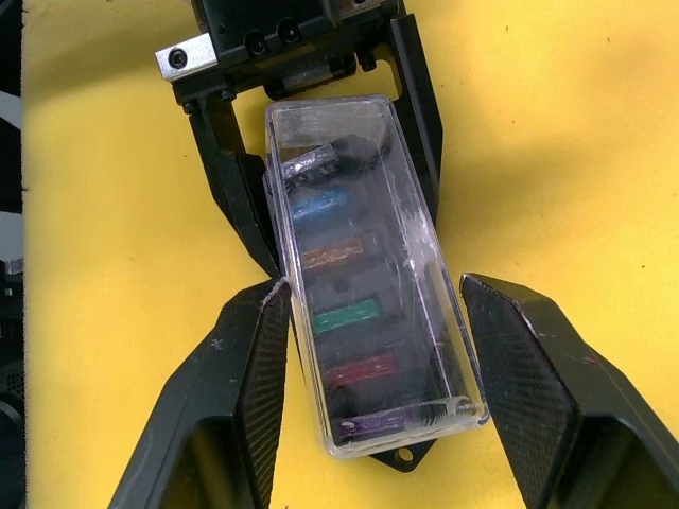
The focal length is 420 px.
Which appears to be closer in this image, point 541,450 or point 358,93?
point 541,450

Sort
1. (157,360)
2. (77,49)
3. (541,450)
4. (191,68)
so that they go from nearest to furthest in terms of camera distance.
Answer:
(541,450) → (191,68) → (157,360) → (77,49)

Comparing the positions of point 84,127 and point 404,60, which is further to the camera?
point 84,127

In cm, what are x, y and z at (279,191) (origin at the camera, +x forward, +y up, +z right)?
(12.7, 1.9, -1.9)

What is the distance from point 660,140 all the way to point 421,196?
0.271 feet

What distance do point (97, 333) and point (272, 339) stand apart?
0.417ft

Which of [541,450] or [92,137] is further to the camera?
[92,137]

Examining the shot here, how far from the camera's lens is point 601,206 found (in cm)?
13.2

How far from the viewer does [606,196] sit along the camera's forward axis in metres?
0.132

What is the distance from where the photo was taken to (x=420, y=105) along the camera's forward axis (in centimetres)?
12.5

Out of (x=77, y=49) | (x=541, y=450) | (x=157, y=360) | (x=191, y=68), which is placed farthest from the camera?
(x=77, y=49)

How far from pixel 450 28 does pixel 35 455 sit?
23.5cm

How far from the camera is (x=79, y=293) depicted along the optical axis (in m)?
0.175

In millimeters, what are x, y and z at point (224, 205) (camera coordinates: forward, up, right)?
(133, 15, -37)

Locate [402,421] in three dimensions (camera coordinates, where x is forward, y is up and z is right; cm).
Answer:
(10.4, -4.2, 1.5)

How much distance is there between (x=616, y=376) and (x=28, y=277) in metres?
0.221

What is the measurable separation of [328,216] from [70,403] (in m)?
0.132

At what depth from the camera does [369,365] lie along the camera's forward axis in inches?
4.33

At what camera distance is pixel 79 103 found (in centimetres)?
19.7

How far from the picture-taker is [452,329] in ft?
0.330

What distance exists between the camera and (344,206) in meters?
0.129

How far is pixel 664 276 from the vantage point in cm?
12.3

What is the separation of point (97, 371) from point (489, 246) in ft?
0.518
